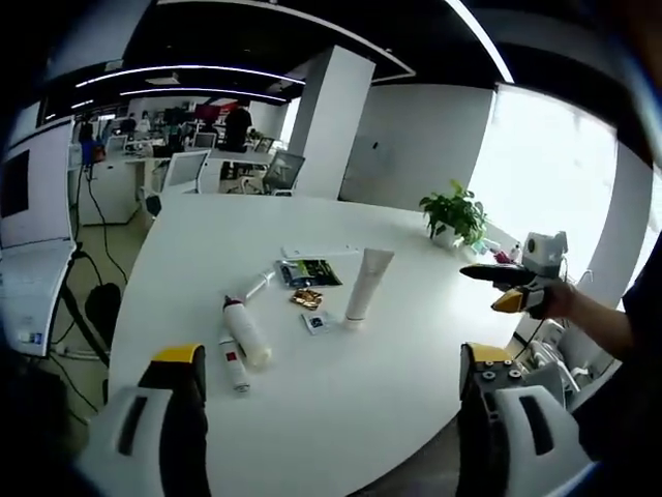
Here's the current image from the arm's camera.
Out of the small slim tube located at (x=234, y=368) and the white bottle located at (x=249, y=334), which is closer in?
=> The small slim tube, by the look of it.
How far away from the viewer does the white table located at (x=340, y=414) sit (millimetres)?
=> Estimated at 262 mm.
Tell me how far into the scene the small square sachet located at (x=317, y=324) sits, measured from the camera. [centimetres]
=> Looks like 42.4 cm.
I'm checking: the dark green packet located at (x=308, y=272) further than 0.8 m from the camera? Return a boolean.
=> False
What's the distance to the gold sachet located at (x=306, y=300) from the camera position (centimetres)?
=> 48.0 cm or so.
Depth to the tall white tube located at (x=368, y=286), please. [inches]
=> That's 15.1 in.
